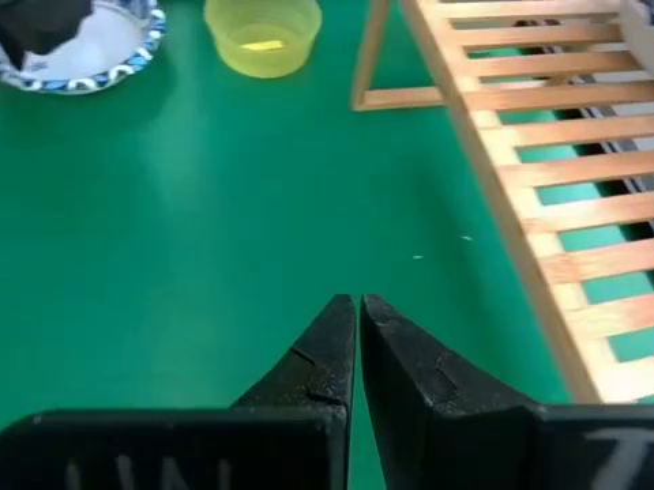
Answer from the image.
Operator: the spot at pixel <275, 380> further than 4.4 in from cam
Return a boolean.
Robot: False
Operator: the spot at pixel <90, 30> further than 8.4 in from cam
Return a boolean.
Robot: True
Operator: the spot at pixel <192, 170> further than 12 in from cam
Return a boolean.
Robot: True
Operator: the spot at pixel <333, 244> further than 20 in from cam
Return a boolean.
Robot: False
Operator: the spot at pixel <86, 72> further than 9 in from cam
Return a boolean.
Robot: True
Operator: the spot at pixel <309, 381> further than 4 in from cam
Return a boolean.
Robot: False
